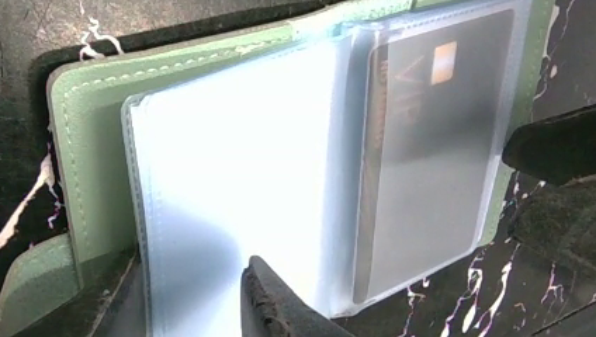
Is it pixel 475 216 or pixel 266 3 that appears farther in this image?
pixel 475 216

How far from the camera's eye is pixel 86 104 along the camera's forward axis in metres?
0.121

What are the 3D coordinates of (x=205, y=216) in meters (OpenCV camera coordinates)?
(-0.022, 0.012, 0.143)

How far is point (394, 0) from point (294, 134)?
4.5 centimetres

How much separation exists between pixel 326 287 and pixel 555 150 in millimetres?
84

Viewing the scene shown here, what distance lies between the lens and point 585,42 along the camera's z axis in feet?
0.786

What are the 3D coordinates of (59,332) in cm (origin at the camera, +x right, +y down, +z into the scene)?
(-3.6, 2.5, 8.6)

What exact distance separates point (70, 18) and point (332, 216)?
92 millimetres

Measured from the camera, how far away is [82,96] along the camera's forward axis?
0.120m

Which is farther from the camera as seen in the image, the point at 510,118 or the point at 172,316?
the point at 510,118

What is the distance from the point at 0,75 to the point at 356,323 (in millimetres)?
157

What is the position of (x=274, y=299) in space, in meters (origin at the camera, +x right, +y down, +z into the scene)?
(-0.004, 0.023, 0.108)

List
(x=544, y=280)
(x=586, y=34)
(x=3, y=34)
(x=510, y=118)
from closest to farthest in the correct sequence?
(x=3, y=34) < (x=510, y=118) < (x=586, y=34) < (x=544, y=280)

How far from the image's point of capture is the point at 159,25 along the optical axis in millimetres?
130

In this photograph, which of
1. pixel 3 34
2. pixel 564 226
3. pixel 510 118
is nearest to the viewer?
pixel 3 34

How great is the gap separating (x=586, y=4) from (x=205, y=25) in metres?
0.154

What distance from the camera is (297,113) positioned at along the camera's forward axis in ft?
0.501

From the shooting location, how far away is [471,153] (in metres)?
0.204

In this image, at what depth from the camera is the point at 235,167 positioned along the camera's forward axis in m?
0.145

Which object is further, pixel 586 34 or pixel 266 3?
pixel 586 34

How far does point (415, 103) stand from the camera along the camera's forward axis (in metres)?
0.177

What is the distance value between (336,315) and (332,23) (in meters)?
0.092

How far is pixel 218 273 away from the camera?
15.3cm
